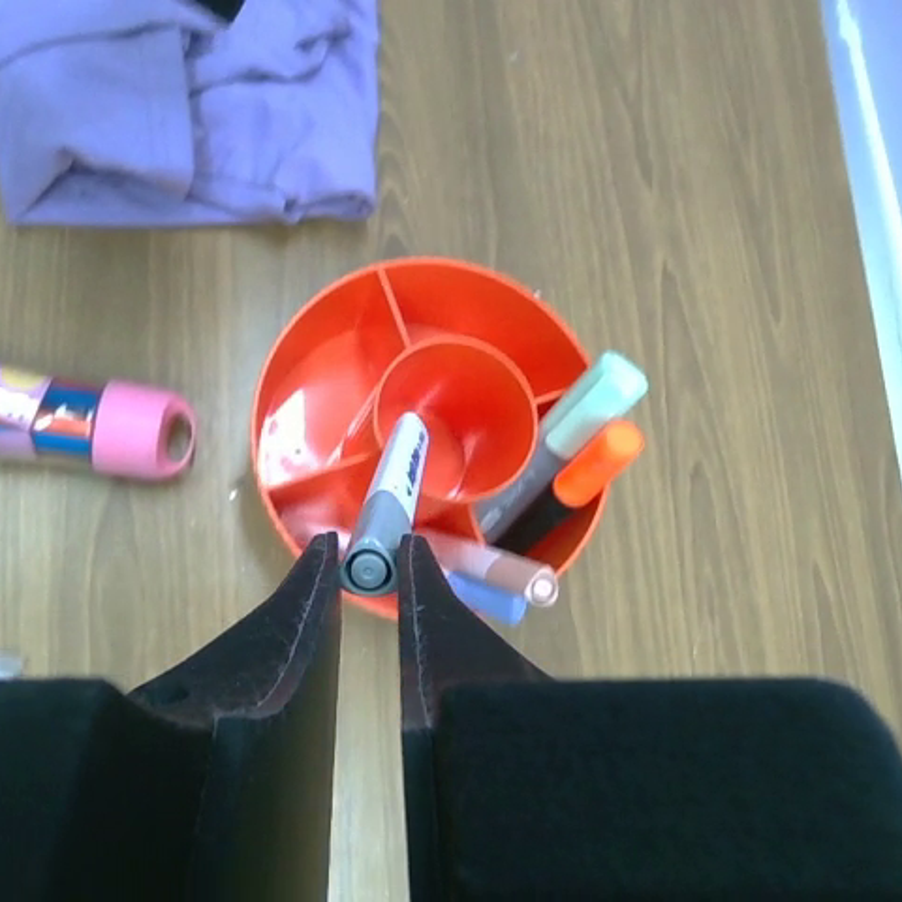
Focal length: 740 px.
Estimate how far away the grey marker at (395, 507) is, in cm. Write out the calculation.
Actual span ≈ 1.0 cm
Edge pixels: (367, 498), (413, 513)
Span in pixels = √((413 − 367)² + (513 − 498)²) = 48 px
Distance = focal length × actual span / span in pixels = 740 × 1.0 / 48 = 15.4 cm
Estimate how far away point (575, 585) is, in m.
0.395
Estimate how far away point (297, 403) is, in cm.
35.6
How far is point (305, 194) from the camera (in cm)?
37.4
